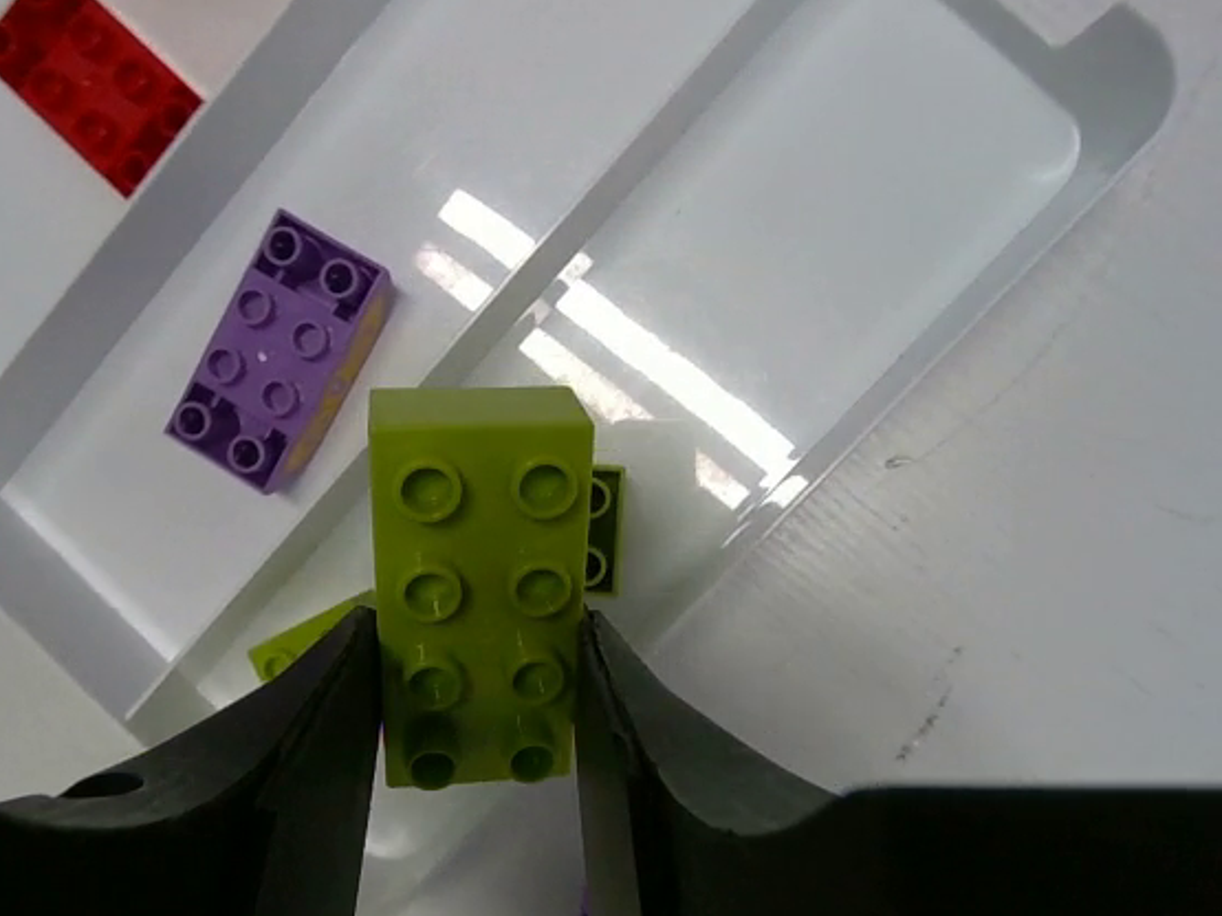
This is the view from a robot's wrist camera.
Is the purple brick at pixel (309,307)'s center x pixel coordinate less than the red lego at pixel (64,53)'s? No.
If the green lego at pixel (481,472) and the red lego at pixel (64,53) were accidentally swapped, on which side of the green lego at pixel (481,472) would the red lego at pixel (64,53) then be, right or left? Right.
If you index the photo as a matrix with rows counted from the top, does the green lego at pixel (481,472) sit in an earlier row than the purple brick at pixel (309,307)? No.
Because of the purple brick at pixel (309,307), which side of the frame is the risky lane, right or left? Left.
